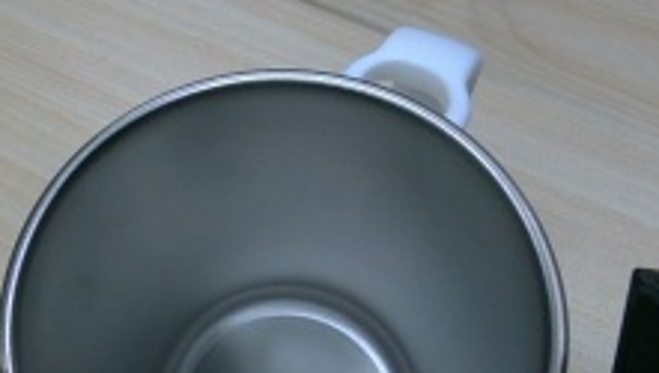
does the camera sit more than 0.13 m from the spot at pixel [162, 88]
yes

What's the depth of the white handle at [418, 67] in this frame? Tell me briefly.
The estimated depth of the white handle at [418, 67] from the camera is 0.138 m.

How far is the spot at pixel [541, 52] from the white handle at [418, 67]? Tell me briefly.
The spot at pixel [541, 52] and the white handle at [418, 67] are 0.139 m apart.

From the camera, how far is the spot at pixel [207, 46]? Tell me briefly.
The spot at pixel [207, 46] has a depth from the camera of 0.257 m.

